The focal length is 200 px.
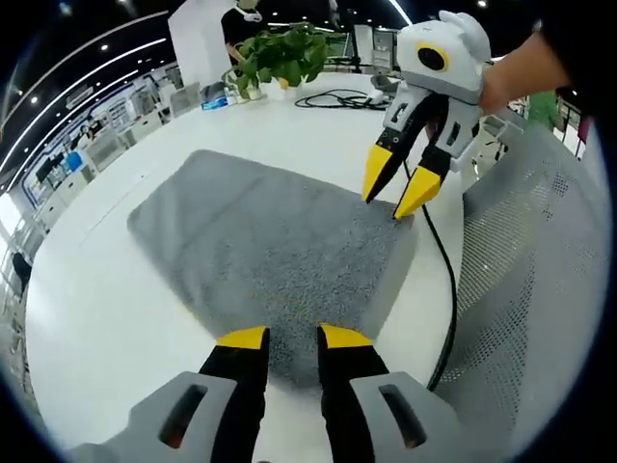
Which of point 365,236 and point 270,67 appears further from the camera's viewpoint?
point 270,67

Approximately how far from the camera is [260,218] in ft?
0.725

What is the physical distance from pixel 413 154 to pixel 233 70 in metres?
0.687

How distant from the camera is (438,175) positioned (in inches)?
5.05

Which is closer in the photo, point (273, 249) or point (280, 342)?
point (280, 342)

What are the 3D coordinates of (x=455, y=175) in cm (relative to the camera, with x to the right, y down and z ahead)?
(24.9, -9.7, 25.4)

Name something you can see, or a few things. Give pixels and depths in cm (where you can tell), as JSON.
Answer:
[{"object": "coiled black cable", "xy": [340, 98]}, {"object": "grey towel", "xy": [270, 251], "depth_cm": 19.1}, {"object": "white table", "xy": [117, 318]}, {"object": "potted plant", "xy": [282, 57]}]

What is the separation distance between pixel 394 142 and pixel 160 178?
1.363ft

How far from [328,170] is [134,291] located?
29.6 centimetres

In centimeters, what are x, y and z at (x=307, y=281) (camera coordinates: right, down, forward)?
(0.4, 3.8, 16.7)

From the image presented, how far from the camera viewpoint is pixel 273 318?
0.485 feet

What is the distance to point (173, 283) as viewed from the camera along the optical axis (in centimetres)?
17.4

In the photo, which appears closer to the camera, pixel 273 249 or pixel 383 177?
pixel 383 177

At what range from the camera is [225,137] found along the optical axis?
1.362 ft

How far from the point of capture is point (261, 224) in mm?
215

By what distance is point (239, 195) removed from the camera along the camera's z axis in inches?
9.98

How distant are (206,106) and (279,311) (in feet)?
3.167

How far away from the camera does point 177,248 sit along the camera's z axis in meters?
0.204
